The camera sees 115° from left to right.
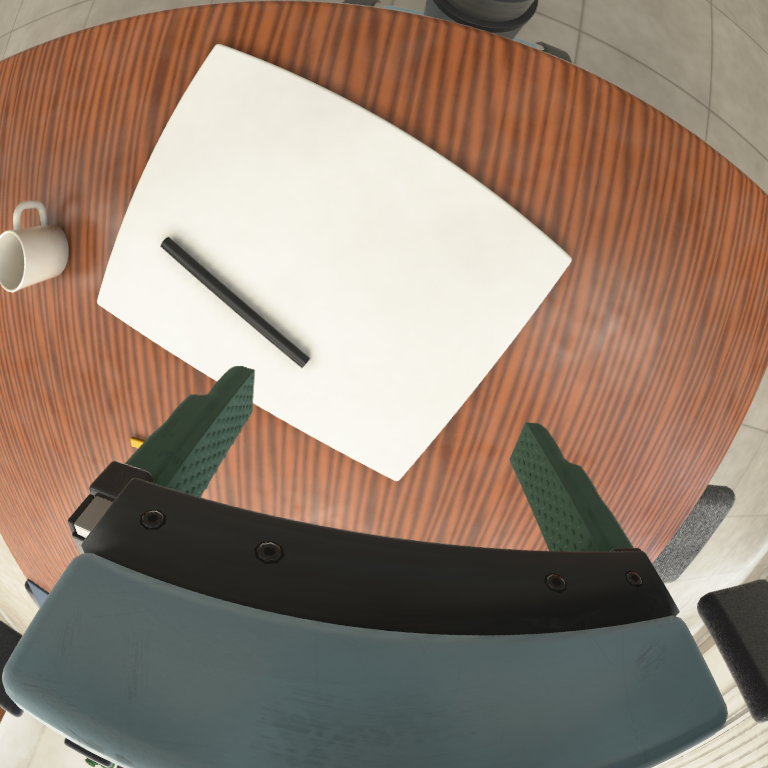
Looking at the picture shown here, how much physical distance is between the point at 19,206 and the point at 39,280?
0.105 m

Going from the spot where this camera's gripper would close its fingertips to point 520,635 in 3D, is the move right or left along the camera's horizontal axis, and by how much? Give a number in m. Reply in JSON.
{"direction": "right", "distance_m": 0.019}

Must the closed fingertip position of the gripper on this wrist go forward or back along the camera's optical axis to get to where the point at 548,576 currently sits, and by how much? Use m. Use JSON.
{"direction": "back", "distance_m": 0.092}

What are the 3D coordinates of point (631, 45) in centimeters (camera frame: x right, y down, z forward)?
(84.8, -116.0, 74.4)

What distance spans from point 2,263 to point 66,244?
0.101 metres

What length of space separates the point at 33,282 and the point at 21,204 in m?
0.105

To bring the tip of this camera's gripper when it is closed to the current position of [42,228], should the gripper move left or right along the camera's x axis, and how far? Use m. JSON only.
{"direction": "left", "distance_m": 0.450}

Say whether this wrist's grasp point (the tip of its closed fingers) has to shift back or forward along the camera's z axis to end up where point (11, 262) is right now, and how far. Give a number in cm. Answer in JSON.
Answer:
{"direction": "forward", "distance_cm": 17.3}

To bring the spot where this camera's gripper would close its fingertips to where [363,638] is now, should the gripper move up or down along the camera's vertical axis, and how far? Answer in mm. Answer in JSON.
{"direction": "down", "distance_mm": 21}

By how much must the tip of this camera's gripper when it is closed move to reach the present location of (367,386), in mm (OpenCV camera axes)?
(-22, -11, 294)

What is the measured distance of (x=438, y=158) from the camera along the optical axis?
34.2 cm

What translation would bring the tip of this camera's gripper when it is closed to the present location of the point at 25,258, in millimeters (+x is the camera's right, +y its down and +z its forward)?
(-431, -164, 146)

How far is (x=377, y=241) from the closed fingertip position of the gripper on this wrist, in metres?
0.278

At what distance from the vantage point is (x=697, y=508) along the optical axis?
83.5cm

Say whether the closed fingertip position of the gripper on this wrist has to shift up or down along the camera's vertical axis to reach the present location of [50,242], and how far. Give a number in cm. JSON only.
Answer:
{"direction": "up", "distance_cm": 19.6}

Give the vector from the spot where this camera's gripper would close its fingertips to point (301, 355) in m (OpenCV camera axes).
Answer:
(-0.094, -0.045, 0.265)

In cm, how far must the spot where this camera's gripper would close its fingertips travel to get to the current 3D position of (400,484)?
38.9

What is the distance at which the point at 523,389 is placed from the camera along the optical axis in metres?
0.459

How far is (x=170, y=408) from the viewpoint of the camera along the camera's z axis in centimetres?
47.5

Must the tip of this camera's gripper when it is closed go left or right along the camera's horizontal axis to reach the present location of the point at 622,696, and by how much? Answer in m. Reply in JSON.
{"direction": "right", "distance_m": 0.033}
